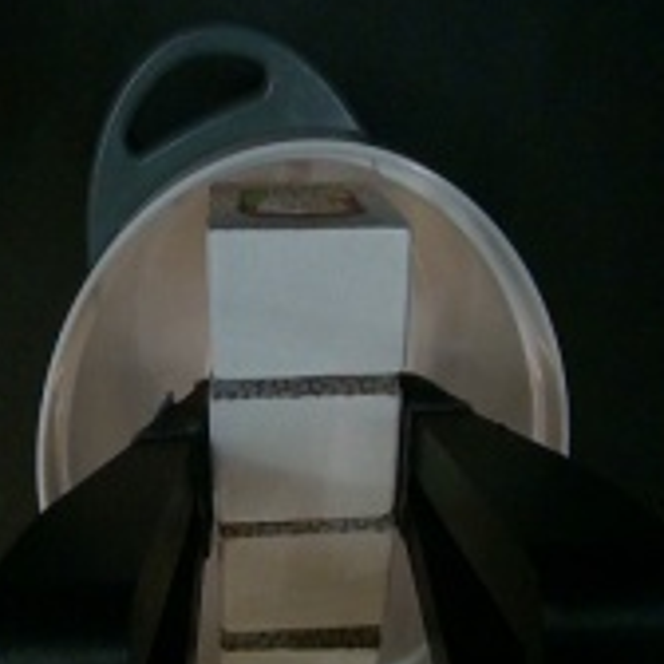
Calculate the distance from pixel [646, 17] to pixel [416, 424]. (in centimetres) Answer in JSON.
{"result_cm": 13.7}
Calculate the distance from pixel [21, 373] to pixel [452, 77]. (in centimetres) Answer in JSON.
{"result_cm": 16.1}
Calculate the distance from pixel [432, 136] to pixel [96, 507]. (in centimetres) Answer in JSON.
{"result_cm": 14.4}
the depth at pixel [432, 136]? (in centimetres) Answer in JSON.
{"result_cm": 19.8}
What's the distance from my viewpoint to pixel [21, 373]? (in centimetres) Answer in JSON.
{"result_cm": 20.7}
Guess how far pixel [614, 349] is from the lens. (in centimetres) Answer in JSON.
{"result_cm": 22.2}
